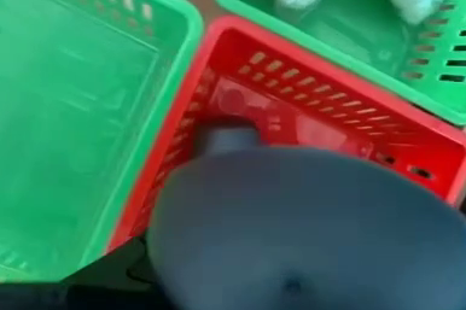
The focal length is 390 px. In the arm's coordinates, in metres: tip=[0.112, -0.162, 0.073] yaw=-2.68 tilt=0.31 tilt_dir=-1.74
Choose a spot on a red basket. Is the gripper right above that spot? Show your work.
Red basket: pixel (256, 79)
Where the gripper would land: (298, 202)
Error right in the image ≈ 0.001 m
Error up in the image ≈ 0.036 m
Image right, in the arm's axes = (cos(yaw), sin(yaw)) = (cos(-2.68), sin(-2.68)) = (-0.895, -0.445)
Image up, in the arm's axes = (-sin(yaw), cos(yaw)) = (0.445, -0.895)
Move = error right · image right + error up · image up = 0.001 · (-0.895, -0.445) + 0.036 · (0.445, -0.895) = (0.015, -0.033) m
New position = tip + move = (0.112, -0.162) + (0.015, -0.033) = (0.127, -0.195) m
Length of the move = √(0.015² + (-0.033)²) = 0.036 m
Lined up (within 0.02 m)? 0.036 ≥ 0.02, so no
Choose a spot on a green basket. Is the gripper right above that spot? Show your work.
Green basket: pixel (36, 45)
Where the gripper would land: (298, 202)
Error right in the image ≈ -0.094 m
Error up in the image ≈ 0.051 m
Image right, in the arm's axes = (cos(yaw), sin(yaw)) = (cos(-2.68), sin(-2.68)) = (-0.895, -0.445)
Image up, in the arm's axes = (-sin(yaw), cos(yaw)) = (0.445, -0.895)
Move = error right · image right + error up · image up = -0.094 · (-0.895, -0.445) + 0.051 · (0.445, -0.895) = (0.107, -0.004) m
New position = tip + move = (0.112, -0.162) + (0.107, -0.004) = (0.219, -0.166) m
Length of the move = √(0.107² + (-0.004)²) = 0.107 m
Lined up (within 0.02 m)? 0.107 ≥ 0.02, so no
